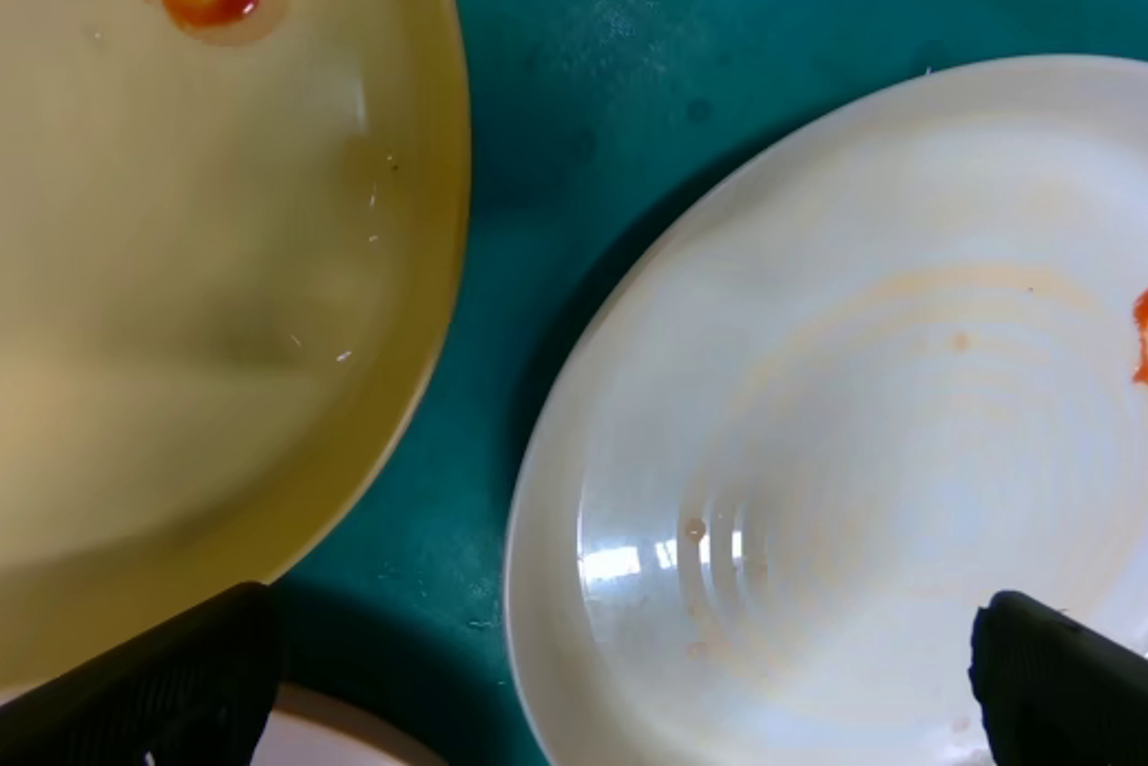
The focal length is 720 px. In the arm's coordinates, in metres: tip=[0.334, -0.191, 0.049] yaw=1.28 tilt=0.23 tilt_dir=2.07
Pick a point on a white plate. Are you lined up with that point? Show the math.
White plate: pixel (850, 399)
Where the gripper would land: (585, 477)
Offset right in the image ≈ 0.055 m
Offset up in the image ≈ 0.011 m
Image right, in the arm's axes = (cos(yaw), sin(yaw)) = (cos(1.28), sin(1.28)) = (0.287, 0.958)
Image up, in the arm's axes = (-sin(yaw), cos(yaw)) = (-0.958, 0.287)
Move = offset right · image right + offset up · image up = 0.055 · (0.287, 0.958) + 0.011 · (-0.958, 0.287) = (0.005, 0.056) m
New position = tip + move = (0.334, -0.191) + (0.005, 0.056) = (0.339, -0.135) m
Distance to move = √(0.005² + 0.056²) = 0.056 m
Lined up (within 0.02 m)? 0.056 ≥ 0.02, so no
